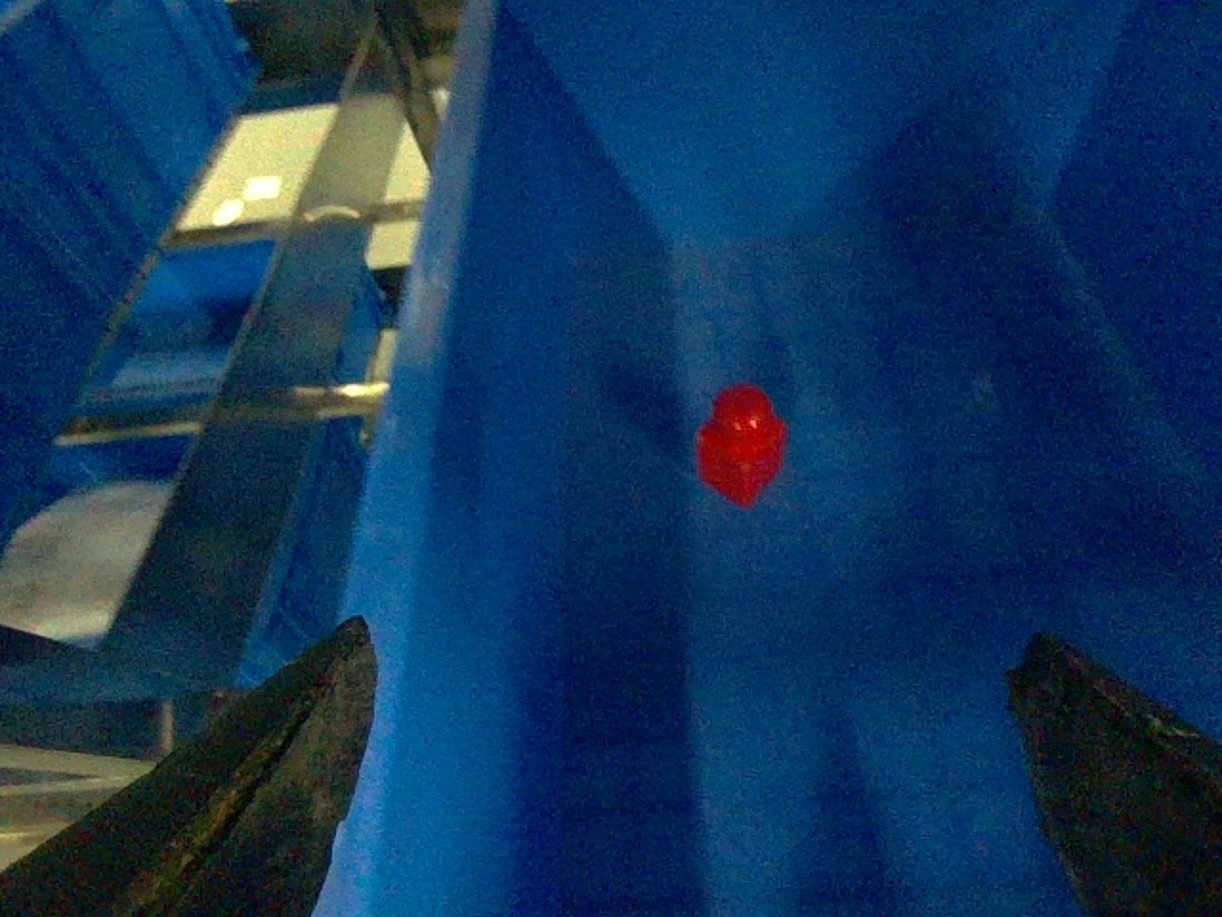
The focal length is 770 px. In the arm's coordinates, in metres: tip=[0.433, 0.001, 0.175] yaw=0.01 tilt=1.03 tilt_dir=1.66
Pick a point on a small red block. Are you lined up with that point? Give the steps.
Small red block: at (739, 442)
Where the gripper would land if lowered straight down: (726, 809)
Gap right in the image: about 0.014 m
Gap up in the image: about 0.154 m
Image right, in the arm's axes = (cos(yaw), sin(yaw)) = (cos(0.01), sin(0.01)) = (1.000, 0.010)
Image up, in the arm's axes = (-sin(yaw), cos(yaw)) = (-0.010, 1.000)
Move = gap right * image right + gap up * image up = 0.014 * (1.000, 0.010) + 0.154 * (-0.010, 1.000) = (0.012, 0.154) m
Target = tip + move = (0.433, 0.001) + (0.012, 0.154) = (0.445, 0.155) m
Distance to move = sqrt(0.012^2 + 0.154^2) = 0.154 m
Lined up (within 0.02 m)? 0.154 >= 0.02, so no
